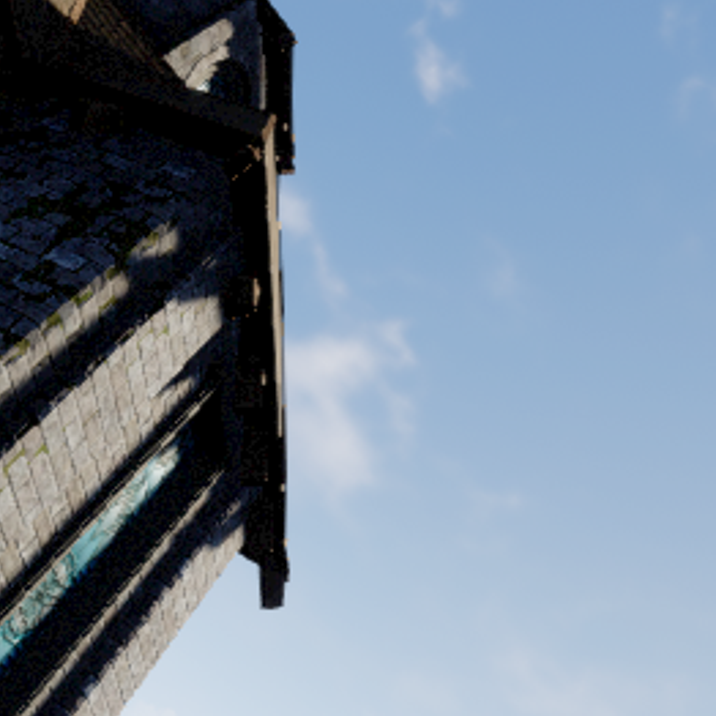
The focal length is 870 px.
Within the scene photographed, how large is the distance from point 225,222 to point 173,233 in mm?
826

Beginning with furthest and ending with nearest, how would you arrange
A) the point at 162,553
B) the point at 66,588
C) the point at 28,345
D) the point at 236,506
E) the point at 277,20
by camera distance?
the point at 277,20 → the point at 236,506 → the point at 162,553 → the point at 66,588 → the point at 28,345

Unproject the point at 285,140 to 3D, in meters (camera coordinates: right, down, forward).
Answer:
(-1.39, -4.03, 15.50)

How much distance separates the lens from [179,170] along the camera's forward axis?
8100mm

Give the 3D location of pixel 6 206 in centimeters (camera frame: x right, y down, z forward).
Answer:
(-318, -140, 768)

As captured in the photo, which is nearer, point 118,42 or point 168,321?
point 168,321

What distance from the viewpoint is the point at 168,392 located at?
8.89 meters

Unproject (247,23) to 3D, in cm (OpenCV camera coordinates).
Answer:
(-190, -560, 1375)

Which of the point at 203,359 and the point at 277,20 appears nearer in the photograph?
the point at 203,359

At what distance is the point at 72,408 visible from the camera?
23.6 feet

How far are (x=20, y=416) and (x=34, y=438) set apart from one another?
20 centimetres

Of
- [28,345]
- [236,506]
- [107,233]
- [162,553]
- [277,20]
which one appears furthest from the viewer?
[277,20]

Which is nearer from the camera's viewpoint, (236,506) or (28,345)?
(28,345)

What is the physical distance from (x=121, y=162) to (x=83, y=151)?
449mm

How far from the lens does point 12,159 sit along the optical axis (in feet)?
26.8

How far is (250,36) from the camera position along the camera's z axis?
14.2 meters

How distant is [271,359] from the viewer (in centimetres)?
954

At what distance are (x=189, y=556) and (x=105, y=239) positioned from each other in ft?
14.6

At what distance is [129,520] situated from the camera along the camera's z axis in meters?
9.64

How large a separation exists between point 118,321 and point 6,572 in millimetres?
2251

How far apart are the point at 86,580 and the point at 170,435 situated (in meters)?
1.69

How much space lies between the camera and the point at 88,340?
7330 millimetres

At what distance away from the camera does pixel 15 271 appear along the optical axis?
23.3 feet
